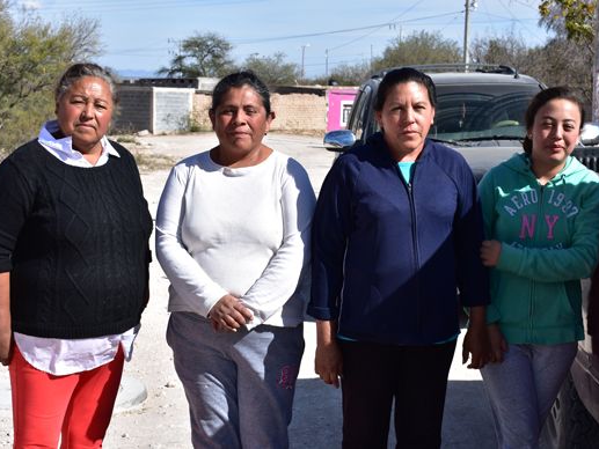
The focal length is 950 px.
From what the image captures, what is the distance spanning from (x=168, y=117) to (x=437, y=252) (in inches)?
1801

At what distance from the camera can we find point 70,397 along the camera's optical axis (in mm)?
3511

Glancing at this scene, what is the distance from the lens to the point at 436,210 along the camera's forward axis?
10.9 ft

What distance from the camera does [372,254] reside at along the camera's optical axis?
10.9 feet

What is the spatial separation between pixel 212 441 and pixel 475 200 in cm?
132

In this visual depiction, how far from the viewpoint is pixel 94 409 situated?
360 centimetres

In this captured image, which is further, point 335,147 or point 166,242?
point 335,147

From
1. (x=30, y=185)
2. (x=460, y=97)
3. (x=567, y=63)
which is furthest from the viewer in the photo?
(x=567, y=63)

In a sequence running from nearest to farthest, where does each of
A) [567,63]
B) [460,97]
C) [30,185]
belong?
[30,185] → [460,97] → [567,63]

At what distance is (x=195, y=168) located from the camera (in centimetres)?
357

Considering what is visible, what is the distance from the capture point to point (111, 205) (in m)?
3.45

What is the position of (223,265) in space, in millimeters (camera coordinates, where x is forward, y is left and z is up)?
(3483, 280, -150)

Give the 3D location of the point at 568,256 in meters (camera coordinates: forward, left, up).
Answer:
(3.32, -0.94, -0.11)

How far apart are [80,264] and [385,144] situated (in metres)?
1.17

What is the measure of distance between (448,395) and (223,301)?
9.50 ft

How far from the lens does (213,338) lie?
3.52 metres

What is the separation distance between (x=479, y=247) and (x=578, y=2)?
14.9 meters

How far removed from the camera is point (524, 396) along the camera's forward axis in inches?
136

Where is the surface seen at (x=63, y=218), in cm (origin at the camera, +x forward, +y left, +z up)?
(331, 82, 2)

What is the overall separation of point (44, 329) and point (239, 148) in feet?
3.12

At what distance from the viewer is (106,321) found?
11.3ft

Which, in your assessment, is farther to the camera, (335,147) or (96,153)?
(335,147)

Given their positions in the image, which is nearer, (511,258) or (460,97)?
(511,258)
